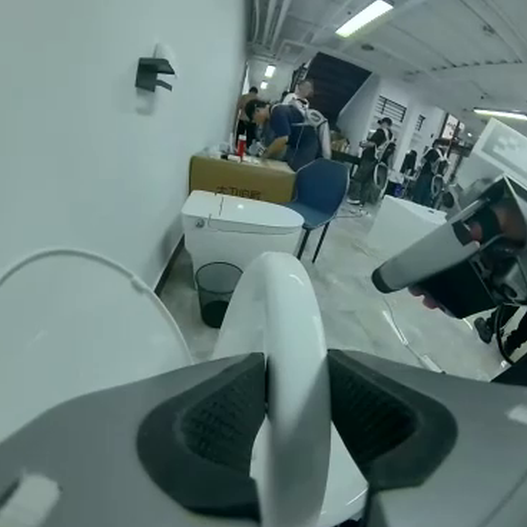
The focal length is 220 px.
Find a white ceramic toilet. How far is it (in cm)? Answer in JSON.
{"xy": [226, 228], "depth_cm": 101.9}
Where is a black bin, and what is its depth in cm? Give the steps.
Position in the image: (216, 279)
Edge pixels: (202, 316), (223, 262)
Span in pixels = √((223 - 202)² + (316 - 262)²) = 58 px
True span ≈ 28.2 cm
Distance = focal length × true span / span in pixels = 220 × 28.2 / 58 = 107.0 cm
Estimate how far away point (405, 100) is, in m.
3.690
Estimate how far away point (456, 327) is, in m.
1.397
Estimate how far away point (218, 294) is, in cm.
89.5
